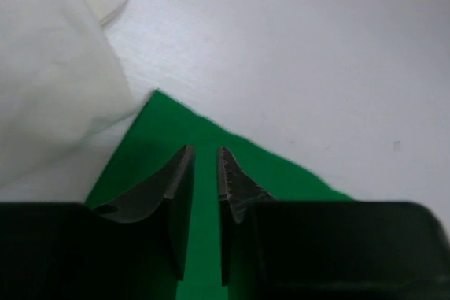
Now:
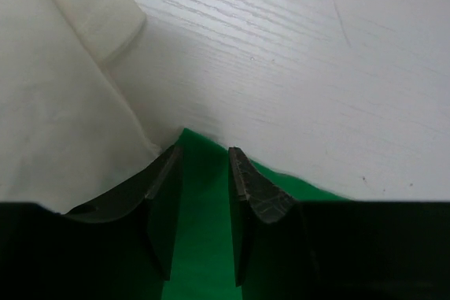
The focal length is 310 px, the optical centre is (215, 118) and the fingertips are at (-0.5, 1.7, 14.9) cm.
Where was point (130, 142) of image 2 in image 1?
[115, 92]
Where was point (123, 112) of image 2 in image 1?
[112, 64]
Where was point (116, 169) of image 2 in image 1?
[104, 113]
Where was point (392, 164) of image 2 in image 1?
[311, 131]
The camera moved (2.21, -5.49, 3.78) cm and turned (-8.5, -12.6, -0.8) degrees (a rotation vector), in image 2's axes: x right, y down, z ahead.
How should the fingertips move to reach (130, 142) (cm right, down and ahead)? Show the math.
Same point in image 1: (115, 92)
Lens distortion: small
Corrected for the turn = (115, 92) rotated by (8.5, 12.6, 0.8) degrees = (186, 46)
Shift in y = 46 - 142 = -96 px
Pixels from centre = 46 - 118 = -72 px
Depth = (focal length * move down - pixels from centre * move ahead) / shift = (310 * (-5.49) - (-72) * 3.78) / (-96) = (-1701.9 - (-272.16)) / (-96) = -1429.74 / (-96) = 14.9 cm
Right of the camera = (x - centre x) * depth / focal length = (130 - 215) * 14.9 / 310 = -4.1 cm
Down from the camera = (y - centre y) * depth / focal length = (142 - 118) * 14.9 / 310 = 1.2 cm
From the fingertips = (right, down, depth) - fingertips = (-4.1, 1.2, 14.9) - (-0.5, 1.7, 14.9) = (-3.6, -0.5, 0.0) cm
Would closing now pinch that exact spot? maybe
